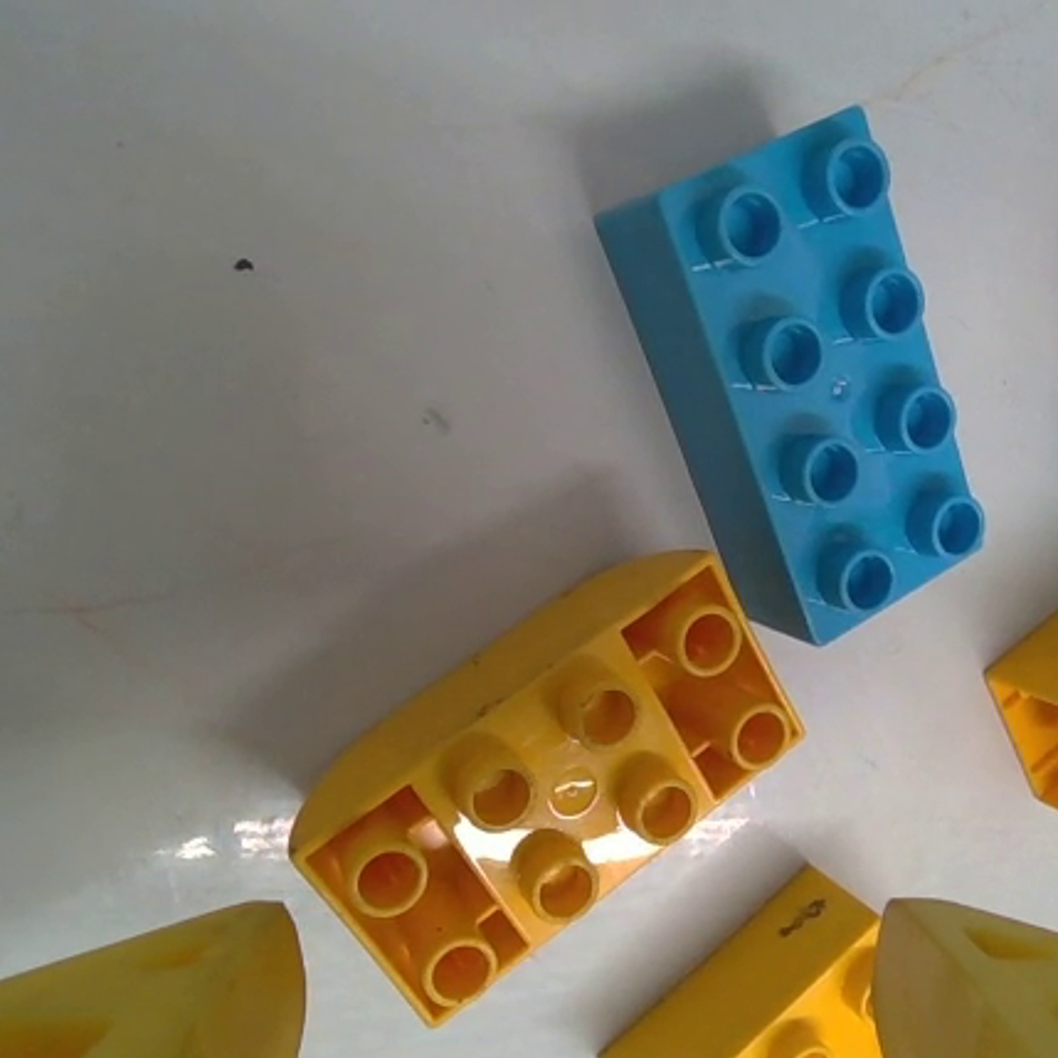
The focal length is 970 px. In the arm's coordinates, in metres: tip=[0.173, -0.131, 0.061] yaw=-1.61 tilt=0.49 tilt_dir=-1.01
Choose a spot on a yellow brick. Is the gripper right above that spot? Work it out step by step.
Yellow brick: at (558, 790)
Spot straight below the gripper: (495, 840)
Offset right in the picture ≈ 0.009 m
Offset up in the picture ≈ 0.005 m
Picture right, in the arm's axes = (cos(yaw), sin(yaw)) = (cos(-1.61), sin(-1.61)) = (-0.039, -0.999)
Picture up, in the arm's axes = (-sin(yaw), cos(yaw)) = (0.999, -0.039)
Move = offset right × picture right + offset up × picture up = 0.009 × (-0.039, -0.999) + 0.005 × (0.999, -0.039) = (0.005, -0.009) m
Goal = tip + move = (0.173, -0.131) + (0.005, -0.009) = (0.178, -0.140) m
Distance to move = √(0.005² + (-0.009)²) = 0.010 m
Lined up (within 0.02 m)? 0.010 < 0.02, so yes
